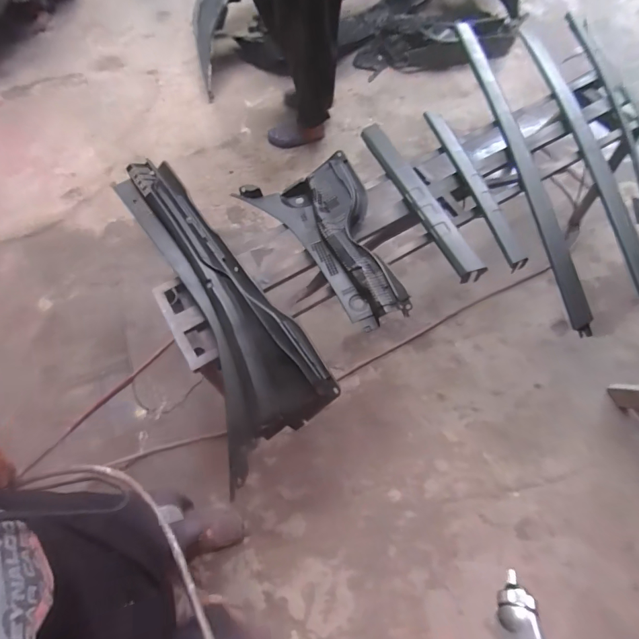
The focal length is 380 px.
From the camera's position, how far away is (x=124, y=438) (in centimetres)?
129.5

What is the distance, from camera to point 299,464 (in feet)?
4.267

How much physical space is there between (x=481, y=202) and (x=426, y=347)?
56.7 cm

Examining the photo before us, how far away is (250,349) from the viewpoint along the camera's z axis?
913 mm

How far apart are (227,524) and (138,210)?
1.000 meters

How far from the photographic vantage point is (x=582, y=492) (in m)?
1.280

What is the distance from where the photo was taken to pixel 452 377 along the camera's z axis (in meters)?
1.408

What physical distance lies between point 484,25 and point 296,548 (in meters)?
2.534

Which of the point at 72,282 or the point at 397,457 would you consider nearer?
the point at 397,457

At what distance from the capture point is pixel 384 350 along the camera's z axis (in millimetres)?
1433

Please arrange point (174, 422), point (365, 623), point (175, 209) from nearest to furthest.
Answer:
point (175, 209) < point (365, 623) < point (174, 422)

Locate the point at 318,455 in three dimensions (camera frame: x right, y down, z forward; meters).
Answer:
(-0.003, 0.470, 1.315)

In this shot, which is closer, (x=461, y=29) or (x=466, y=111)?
(x=461, y=29)

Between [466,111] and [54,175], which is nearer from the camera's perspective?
[54,175]

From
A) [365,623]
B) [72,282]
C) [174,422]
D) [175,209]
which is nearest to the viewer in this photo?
[175,209]

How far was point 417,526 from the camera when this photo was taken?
1.235 m

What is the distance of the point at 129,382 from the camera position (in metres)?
1.356

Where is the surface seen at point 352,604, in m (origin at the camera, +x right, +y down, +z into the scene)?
(0.099, 0.861, 1.145)

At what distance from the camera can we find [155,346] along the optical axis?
141.6 cm

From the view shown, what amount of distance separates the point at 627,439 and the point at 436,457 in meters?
0.647

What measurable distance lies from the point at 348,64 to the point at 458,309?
1344 mm

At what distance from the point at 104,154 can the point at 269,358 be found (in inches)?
52.80

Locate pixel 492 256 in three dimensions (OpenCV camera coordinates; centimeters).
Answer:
(63.4, -23.0, 138.7)
